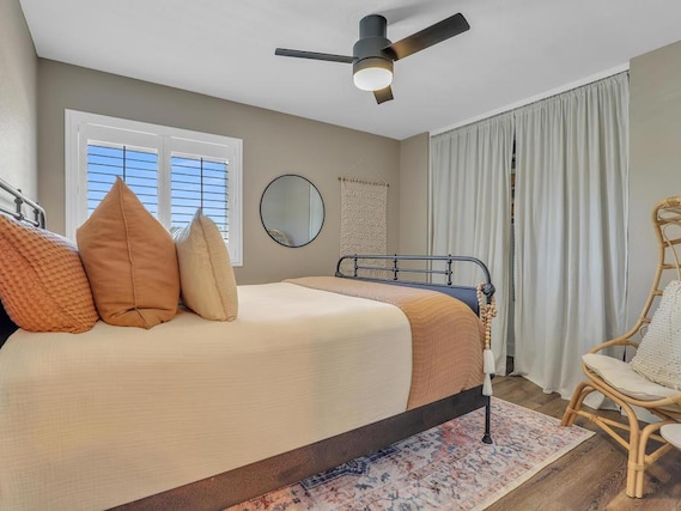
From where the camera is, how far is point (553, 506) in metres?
1.54

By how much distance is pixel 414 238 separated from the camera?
424cm

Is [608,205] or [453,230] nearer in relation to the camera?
[608,205]

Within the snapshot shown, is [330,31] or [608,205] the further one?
[608,205]

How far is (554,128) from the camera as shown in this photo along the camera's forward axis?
301 centimetres

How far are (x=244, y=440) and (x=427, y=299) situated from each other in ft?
3.62

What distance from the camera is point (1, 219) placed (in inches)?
38.9

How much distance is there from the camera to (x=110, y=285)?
1165 mm

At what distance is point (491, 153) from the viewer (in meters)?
3.49

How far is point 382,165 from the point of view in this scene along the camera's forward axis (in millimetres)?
4287

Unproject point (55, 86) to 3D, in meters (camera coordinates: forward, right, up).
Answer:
(2.47, -2.07, 1.23)

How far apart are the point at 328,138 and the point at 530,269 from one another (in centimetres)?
239

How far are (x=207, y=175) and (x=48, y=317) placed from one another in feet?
7.57

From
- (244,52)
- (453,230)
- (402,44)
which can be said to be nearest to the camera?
(402,44)

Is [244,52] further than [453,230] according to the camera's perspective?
No

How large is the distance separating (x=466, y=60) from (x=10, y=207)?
2.97 metres

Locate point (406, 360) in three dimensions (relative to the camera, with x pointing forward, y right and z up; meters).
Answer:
(1.63, 0.30, -0.49)

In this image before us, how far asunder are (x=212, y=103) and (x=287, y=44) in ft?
3.76

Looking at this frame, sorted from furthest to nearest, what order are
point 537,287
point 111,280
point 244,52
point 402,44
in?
point 537,287
point 244,52
point 402,44
point 111,280

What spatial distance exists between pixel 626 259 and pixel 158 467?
308 centimetres

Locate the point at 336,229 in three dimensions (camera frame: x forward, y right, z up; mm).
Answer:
(3907, -47, 294)

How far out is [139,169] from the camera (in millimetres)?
2820

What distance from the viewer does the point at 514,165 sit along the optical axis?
3.35 meters
